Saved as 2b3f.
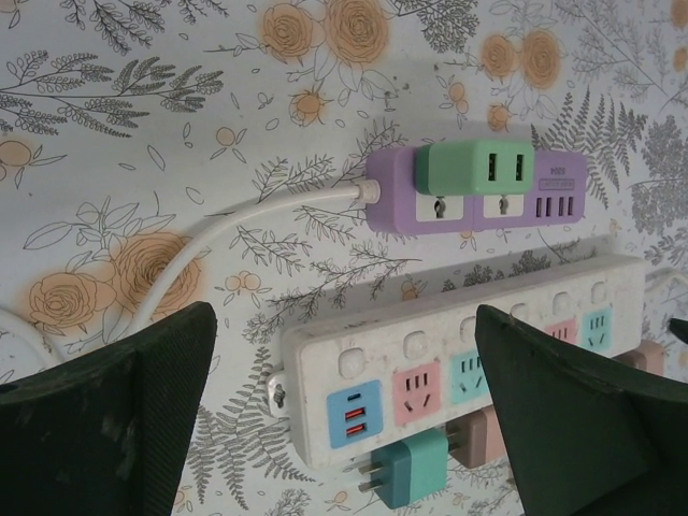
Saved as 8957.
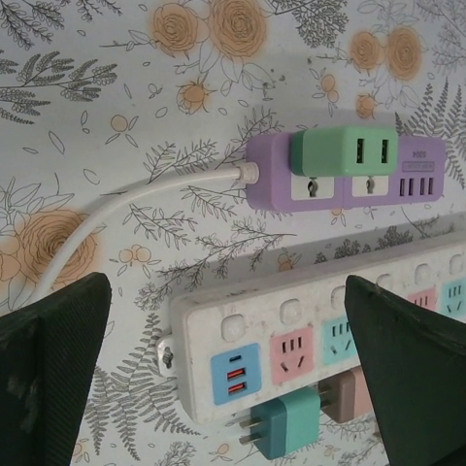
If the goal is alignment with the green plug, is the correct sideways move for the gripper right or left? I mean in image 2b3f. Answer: Right.
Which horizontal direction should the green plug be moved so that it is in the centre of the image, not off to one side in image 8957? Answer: Left.
